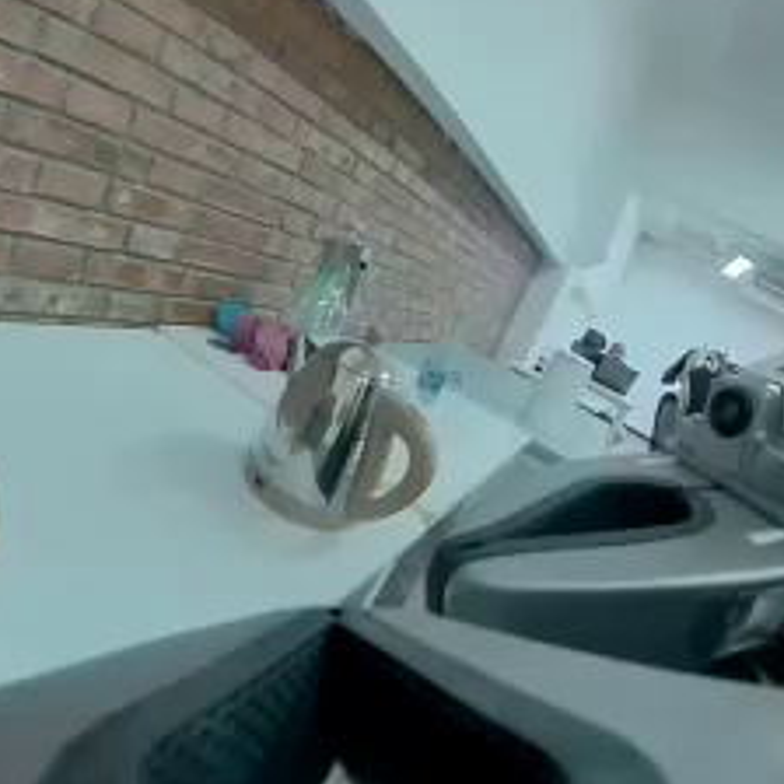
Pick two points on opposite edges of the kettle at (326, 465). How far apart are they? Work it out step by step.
True span ≈ 18.3 cm
Edge pixels: (281, 511), (400, 392)
Span in pixels = √((400 - 281)² + (511 - 392)²) = 168 px
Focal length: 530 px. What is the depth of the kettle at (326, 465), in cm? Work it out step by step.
Distance = focal length · true span / span in pixels = 530 · 18.3 / 168 = 57.7 cm
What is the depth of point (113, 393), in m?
0.652
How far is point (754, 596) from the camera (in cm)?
11.2
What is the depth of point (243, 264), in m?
1.069
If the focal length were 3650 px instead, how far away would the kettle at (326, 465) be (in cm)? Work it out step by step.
Distance = focal length · true span / span in pixels = 3650 · 18.3 / 168 = 397.6 cm
